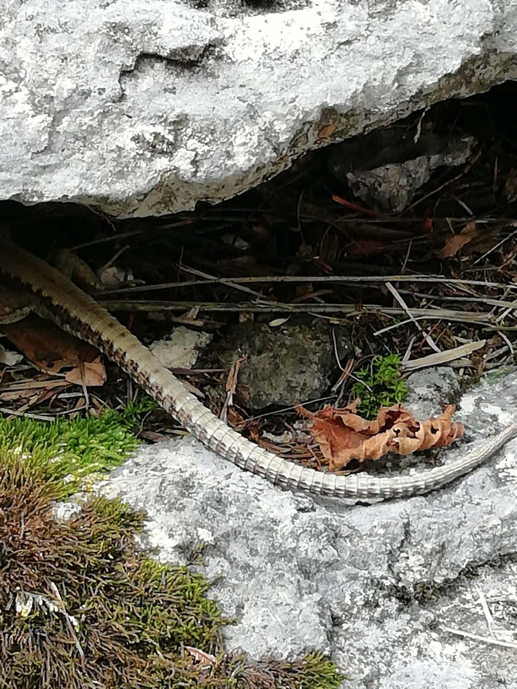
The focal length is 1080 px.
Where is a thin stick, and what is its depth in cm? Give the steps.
Location: (69, 624)
Endpoints: (52, 581), (85, 669)
Size in the image = √((85 − 52)² + (669 − 581)²) = 94 px
Actual size ≈ 2.4 cm
Distance from the camera = focal length × actual size ÷ size in the image = 1080 × 2.4 ÷ 94 = 27.6 cm
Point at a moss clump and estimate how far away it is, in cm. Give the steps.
Location: (379, 385)
Endpoints: (363, 415), (396, 354)
Size in the image = √((396 − 363)² + (415 − 354)²) = 69 px
Actual size ≈ 2.3 cm
Distance from the camera = focal length × actual size ÷ size in the image = 1080 × 2.3 ÷ 69 = 36.0 cm
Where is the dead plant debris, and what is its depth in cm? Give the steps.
Location: (377, 432)
Endpoints: (311, 434), (463, 430)
Size in the image = √((463 − 311)² + (434 − 430)²) = 152 px
Actual size ≈ 4.7 cm
Distance from the camera = focal length × actual size ÷ size in the image = 1080 × 4.7 ÷ 152 = 33.4 cm
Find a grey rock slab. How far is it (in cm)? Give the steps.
Location: (282, 362)
Endpoints: (222, 364), (345, 355)
Size in the image = √((345 − 222)² + (364 − 355)²) = 123 px
Actual size ≈ 4.1 cm
Distance from the camera = focal length × actual size ÷ size in the image = 1080 × 4.1 ÷ 123 = 36.0 cm
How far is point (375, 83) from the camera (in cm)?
30.3
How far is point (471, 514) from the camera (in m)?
0.312
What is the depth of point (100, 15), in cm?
29.1
